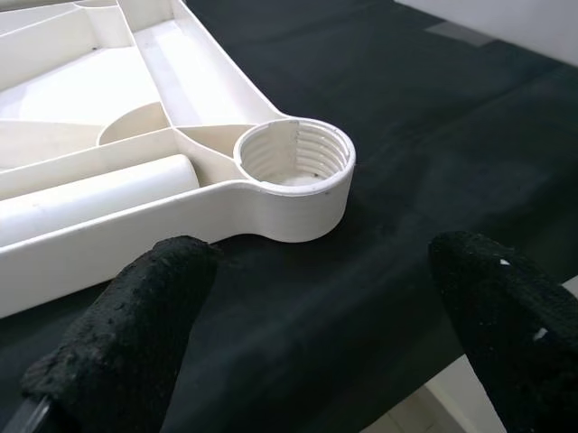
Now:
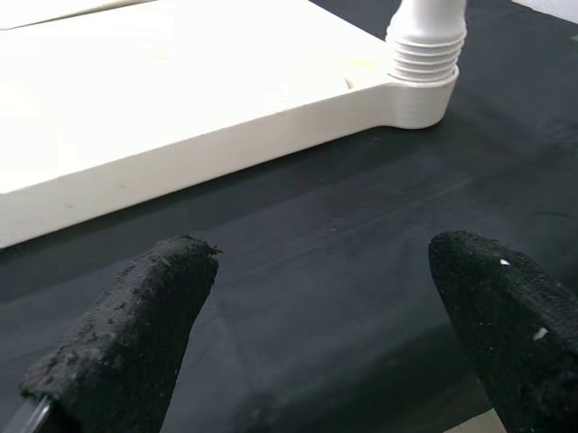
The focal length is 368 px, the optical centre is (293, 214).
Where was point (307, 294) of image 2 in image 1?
hidden
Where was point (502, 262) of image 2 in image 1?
on the gripper
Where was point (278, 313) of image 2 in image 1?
hidden
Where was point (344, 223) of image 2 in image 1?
hidden
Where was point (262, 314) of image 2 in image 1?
hidden
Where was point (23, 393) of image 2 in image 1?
on the gripper
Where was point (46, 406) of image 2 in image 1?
on the gripper
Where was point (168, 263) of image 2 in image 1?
on the gripper
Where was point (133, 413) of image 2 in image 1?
on the gripper
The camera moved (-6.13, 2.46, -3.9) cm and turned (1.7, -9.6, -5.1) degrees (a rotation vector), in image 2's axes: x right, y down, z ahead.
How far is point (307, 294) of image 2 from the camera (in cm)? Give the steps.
Match in image 1: hidden, so can't triangulate
Depth by eye ~ 20.2 cm
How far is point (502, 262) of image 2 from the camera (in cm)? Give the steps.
Match in image 1: it moves with the camera, so can't triangulate
Depth by eye ~ 7.6 cm
